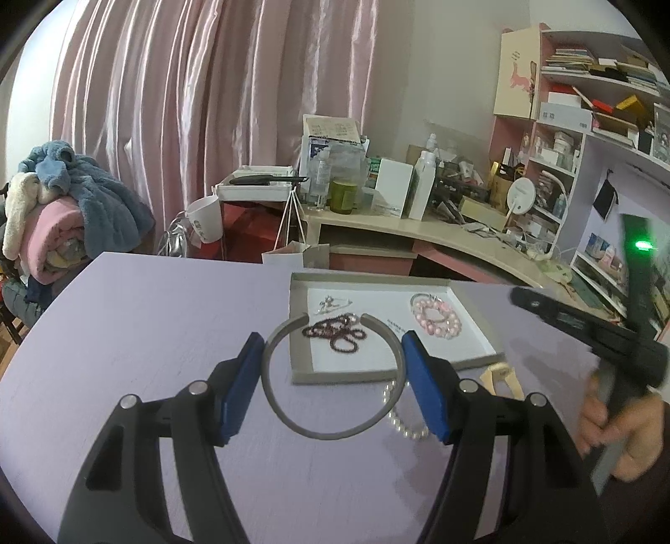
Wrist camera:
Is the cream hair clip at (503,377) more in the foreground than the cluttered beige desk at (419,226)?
Yes.
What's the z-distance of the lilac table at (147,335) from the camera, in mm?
It's 273 mm away.
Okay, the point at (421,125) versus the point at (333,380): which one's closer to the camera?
The closer one is the point at (333,380).
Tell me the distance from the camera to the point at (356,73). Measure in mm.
790 mm.
